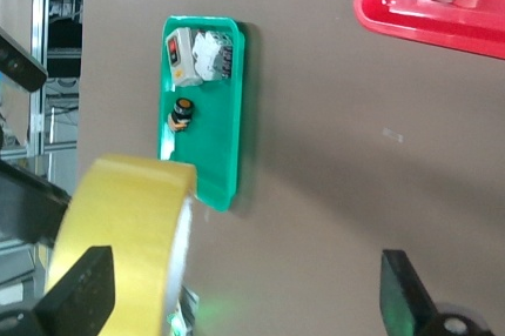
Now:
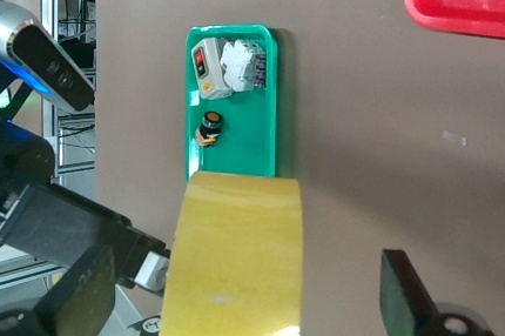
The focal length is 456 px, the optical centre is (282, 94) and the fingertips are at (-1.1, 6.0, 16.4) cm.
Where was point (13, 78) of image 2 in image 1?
out of view
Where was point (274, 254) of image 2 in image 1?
[149, 224]
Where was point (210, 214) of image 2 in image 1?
[103, 185]
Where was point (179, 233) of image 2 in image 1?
[73, 203]
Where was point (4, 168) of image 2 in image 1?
out of view
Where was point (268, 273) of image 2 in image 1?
[141, 241]
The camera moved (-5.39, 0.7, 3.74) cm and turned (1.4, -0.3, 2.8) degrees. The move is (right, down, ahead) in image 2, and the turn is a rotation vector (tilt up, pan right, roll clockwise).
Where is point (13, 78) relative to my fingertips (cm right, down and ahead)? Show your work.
Same point in image 1: out of view, so can't triangulate
Depth: about 28.5 cm
Right of the camera: about -17.0 cm
Down from the camera: about -1.0 cm
Offset = (right, down, depth) - fingertips = (-17.0, -1.0, 28.5) - (-1.1, 6.0, 16.4) = (-15.9, -7.0, 12.1) cm
Between the fingers? no
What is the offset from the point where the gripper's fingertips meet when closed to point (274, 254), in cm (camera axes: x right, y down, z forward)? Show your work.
Same point in image 1: (149, 224)
Lens distortion: small
Corrected for the turn = (149, 224) rotated by (-1.4, 0.3, -2.8) degrees = (157, 242)
Disparity in x = 157 - 274 = -117 px
Pixels from centre = 157 - 282 = -125 px
Depth = (focal length * move right - pixels from centre * move ahead) / disparity = (456 * (-5.39) - (-125) * 3.74) / (-117) = (-2457.84 - (-467.5)) / (-117) = -1990.34 / (-117) = 17.0 cm
Right of the camera = (x - centre x) * depth / focal length = (274 - 282) * 17.0 / 456 = -0.3 cm
Down from the camera = (y - centre y) * depth / focal length = (254 - 94) * 17.0 / 456 = 6.0 cm
Offset = (right, down, depth) - fingertips = (-0.3, 6.0, 17.0) - (-1.1, 6.0, 16.4) = (0.8, 0.0, 0.6) cm
Between the fingers? maybe
